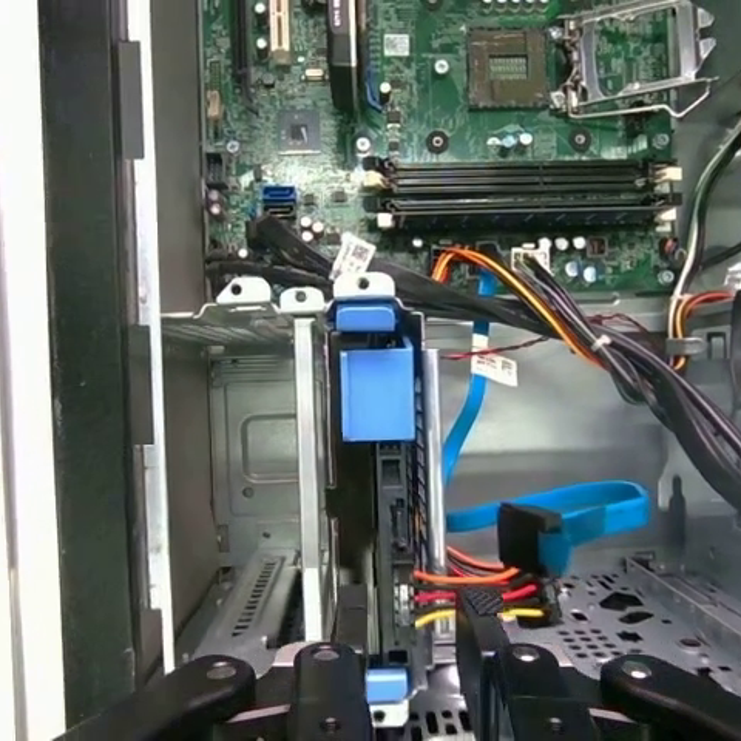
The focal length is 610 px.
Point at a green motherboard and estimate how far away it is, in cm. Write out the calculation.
Position in the image: (460, 76)
Edges: (206, 146), (672, 146)
Size in the image = 672 - 206 = 466 px
Real size ~ 24.4 cm
Distance = focal length * real size / size in the image = 610 * 24.4 / 466 = 31.9 cm
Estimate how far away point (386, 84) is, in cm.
30.6
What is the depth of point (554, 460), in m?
0.34
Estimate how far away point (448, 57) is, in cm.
31.8
